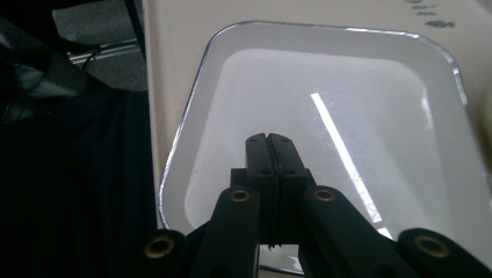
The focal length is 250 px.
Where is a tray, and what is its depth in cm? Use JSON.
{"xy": [353, 89], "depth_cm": 16.6}
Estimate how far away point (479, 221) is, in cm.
12.5
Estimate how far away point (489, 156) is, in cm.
14.1
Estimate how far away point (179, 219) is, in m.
0.120
